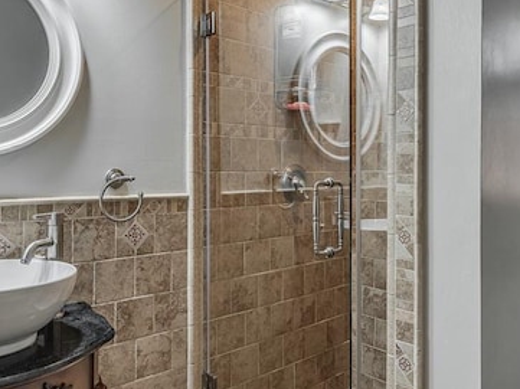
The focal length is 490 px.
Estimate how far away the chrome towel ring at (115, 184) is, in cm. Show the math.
Edge pixels: (119, 168), (119, 224)
Physical size ≈ 20.7 cm
Size in pixels = 224 − 168 = 56 px
Depth = focal length × physical size / size in pixels = 490 × 20.7 / 56 = 181.1 cm
